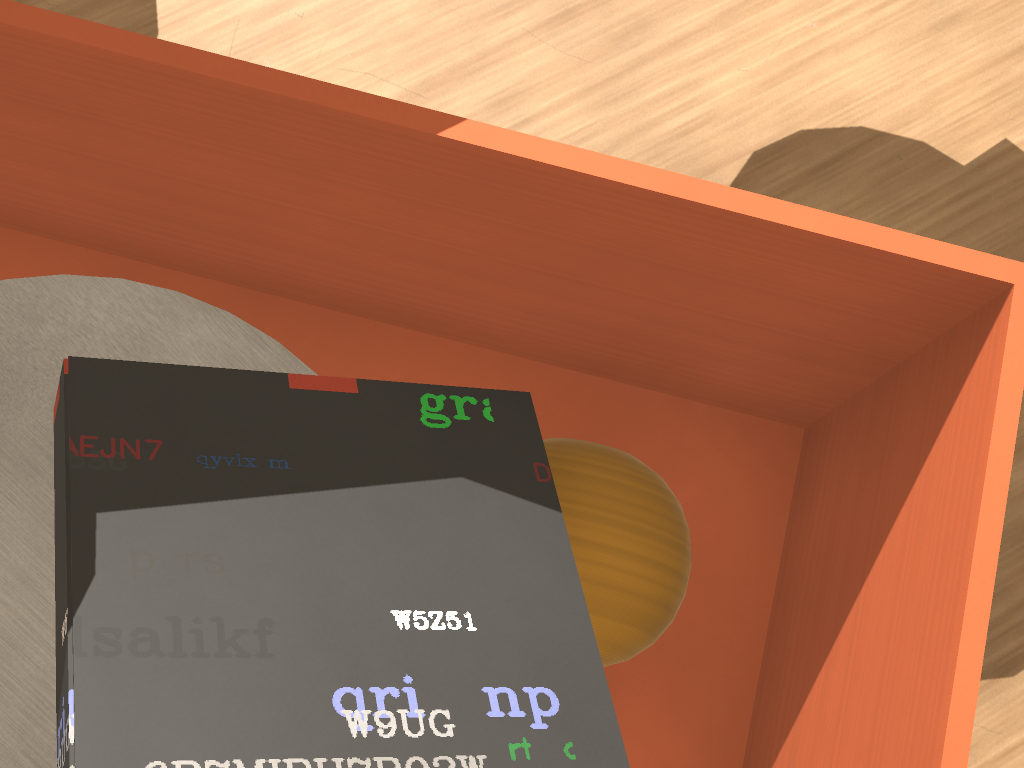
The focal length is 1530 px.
> How far is the spot at (x=711, y=287) from where the picture was taken (mm)?
406
> Distance between the spot at (x=580, y=593) and the spot at (x=91, y=463) please
(in mm)
126
> What distance separates the spot at (x=963, y=408) from the camera (mm)?
370
> How far back from the lens is the spot at (x=365, y=371) (mm)?
507
> Depth to the spot at (x=580, y=593), please. (in mm)
393
> From the camera, how far is the spot at (x=91, y=463) (mm)?
369
> Is the spot at (x=156, y=749) more than 200 mm from where the picture was taken? (Y/N)
Y.
